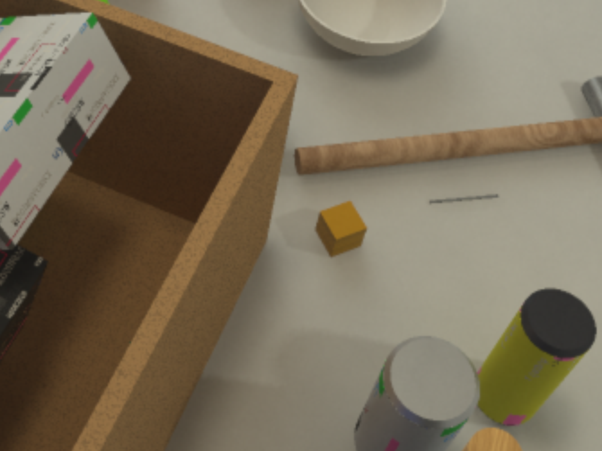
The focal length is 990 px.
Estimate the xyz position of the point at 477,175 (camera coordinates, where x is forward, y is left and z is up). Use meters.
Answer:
(0.923, -0.163, 0.047)

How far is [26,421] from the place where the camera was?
0.74 meters

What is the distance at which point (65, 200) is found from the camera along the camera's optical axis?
84.7 cm

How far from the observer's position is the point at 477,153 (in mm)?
919

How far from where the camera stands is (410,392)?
665 millimetres

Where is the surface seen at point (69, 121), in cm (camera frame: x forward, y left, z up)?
(63.8, 15.2, 6.8)

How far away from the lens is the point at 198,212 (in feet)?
2.74

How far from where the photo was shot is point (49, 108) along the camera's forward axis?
2.039 ft

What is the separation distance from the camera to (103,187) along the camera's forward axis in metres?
0.86

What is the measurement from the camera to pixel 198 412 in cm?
76.7

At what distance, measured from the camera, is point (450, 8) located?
1037 millimetres
